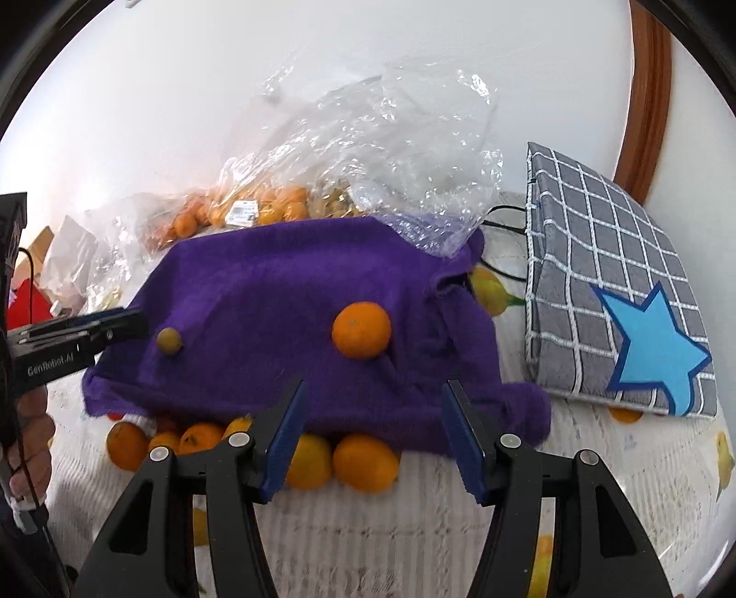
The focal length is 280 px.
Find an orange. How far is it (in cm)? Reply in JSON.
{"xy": [361, 329], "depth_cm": 18.3}
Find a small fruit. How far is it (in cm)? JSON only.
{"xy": [168, 340], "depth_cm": 20.3}
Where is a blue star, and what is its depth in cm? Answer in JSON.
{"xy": [611, 298], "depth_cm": 19.6}
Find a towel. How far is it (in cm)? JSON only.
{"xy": [275, 294], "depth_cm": 25.4}
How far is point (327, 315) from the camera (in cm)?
22.9
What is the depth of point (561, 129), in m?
0.312
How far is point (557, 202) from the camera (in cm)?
24.0
